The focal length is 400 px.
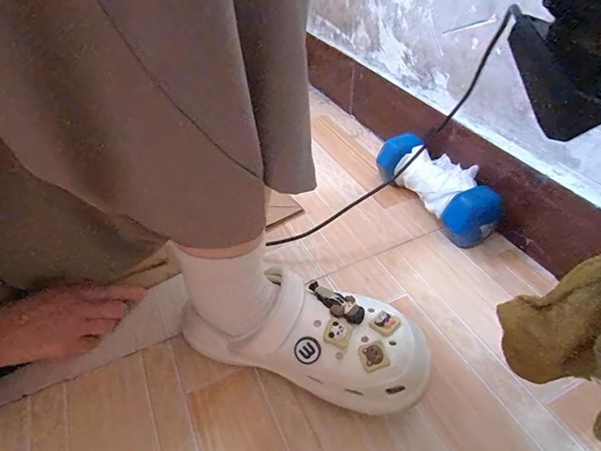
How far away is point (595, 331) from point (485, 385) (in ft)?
0.724

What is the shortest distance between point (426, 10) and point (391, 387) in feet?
1.586

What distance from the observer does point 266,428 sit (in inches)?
14.26

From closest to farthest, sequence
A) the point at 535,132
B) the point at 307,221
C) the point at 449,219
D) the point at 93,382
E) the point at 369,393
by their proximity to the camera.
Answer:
the point at 369,393, the point at 93,382, the point at 535,132, the point at 449,219, the point at 307,221

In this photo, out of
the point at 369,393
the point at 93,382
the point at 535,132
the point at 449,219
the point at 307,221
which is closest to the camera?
the point at 369,393

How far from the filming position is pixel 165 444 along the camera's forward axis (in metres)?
0.353

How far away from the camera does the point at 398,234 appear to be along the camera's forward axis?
21.15 inches

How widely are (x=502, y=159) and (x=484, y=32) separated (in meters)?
0.152

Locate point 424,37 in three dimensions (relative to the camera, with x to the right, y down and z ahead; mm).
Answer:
(173, -263, 557)

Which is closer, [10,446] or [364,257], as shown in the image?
[10,446]

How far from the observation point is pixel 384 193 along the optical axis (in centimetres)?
59.8

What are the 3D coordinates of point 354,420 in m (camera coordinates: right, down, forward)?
(0.049, 0.177, 0.362)

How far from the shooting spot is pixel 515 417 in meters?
0.363

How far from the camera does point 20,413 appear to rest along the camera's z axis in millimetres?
373

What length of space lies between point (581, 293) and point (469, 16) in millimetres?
416

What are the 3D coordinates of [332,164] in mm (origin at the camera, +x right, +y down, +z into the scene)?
(53, -100, 663)

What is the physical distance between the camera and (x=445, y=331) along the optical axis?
42.3 cm

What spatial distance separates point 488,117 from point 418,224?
0.160 meters

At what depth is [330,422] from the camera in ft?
1.189

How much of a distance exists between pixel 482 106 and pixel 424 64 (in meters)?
0.115

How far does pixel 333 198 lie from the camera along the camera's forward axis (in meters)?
0.597

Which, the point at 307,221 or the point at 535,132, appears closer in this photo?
the point at 535,132

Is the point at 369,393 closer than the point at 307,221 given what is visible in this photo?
Yes
